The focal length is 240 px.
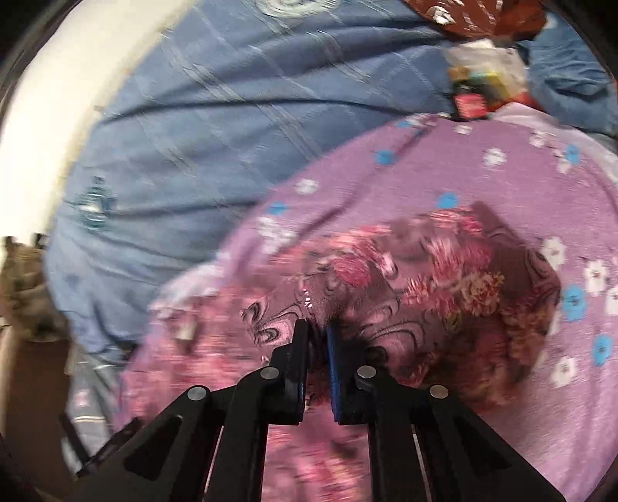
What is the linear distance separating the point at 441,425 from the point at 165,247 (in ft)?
1.424

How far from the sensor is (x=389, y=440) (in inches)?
1.88

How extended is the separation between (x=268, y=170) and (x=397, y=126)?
0.176 meters

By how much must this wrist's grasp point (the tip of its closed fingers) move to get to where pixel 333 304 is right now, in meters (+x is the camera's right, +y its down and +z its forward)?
(0.010, -0.014, 0.003)

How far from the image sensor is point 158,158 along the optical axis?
285 mm

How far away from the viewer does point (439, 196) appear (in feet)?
0.601

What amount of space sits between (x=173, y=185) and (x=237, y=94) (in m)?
0.168

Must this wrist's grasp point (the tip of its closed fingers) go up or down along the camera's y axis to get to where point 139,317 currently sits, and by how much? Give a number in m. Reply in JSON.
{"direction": "down", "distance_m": 0.090}

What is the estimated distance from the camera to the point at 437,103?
0.236 m

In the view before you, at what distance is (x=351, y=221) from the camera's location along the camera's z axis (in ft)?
0.741

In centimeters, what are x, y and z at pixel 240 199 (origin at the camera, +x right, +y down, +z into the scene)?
(-10.2, -9.1, 31.3)

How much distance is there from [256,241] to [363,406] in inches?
9.89

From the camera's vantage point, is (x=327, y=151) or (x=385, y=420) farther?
(x=327, y=151)

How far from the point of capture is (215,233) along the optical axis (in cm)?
34.5

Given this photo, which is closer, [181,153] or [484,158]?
[484,158]

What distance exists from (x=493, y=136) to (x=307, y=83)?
0.229m

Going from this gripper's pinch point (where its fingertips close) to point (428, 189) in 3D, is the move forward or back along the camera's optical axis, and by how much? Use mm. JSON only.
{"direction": "forward", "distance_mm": 65}

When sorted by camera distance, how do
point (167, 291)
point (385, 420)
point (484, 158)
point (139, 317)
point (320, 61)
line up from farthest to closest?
point (139, 317)
point (167, 291)
point (320, 61)
point (484, 158)
point (385, 420)

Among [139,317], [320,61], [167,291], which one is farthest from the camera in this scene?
[139,317]

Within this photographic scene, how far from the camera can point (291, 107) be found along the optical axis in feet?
0.817

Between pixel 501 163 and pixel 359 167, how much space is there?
0.152 meters

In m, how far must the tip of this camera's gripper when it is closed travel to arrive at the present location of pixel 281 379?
0.054

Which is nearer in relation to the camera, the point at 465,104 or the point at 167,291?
the point at 465,104

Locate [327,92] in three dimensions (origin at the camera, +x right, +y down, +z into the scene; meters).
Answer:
(0.017, -0.211, 0.237)

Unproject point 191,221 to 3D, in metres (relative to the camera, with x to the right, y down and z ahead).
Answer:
(-0.192, -0.067, 0.336)

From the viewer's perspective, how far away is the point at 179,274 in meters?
0.382

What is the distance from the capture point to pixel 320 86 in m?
0.233
